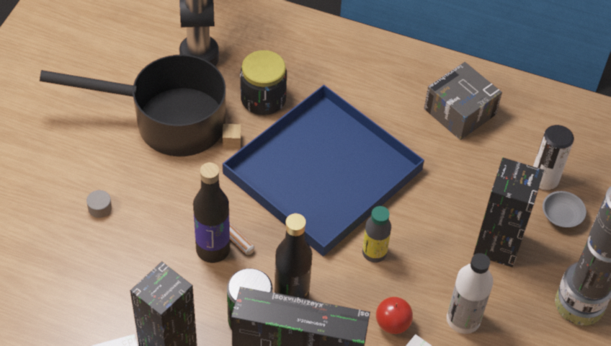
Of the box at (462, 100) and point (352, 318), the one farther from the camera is the box at (462, 100).
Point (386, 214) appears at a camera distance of 1.99 m.
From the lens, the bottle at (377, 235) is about 2.00 m away.
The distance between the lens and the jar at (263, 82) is 2.18 m.
